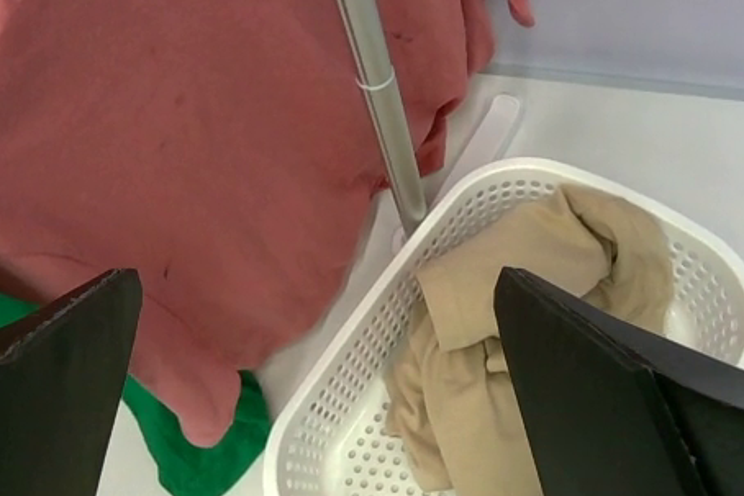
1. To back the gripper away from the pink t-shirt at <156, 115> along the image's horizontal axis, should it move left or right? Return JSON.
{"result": "right"}
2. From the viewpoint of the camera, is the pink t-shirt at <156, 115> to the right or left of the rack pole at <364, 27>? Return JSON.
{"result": "left"}
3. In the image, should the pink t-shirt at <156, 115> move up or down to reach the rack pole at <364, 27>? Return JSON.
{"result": "up"}
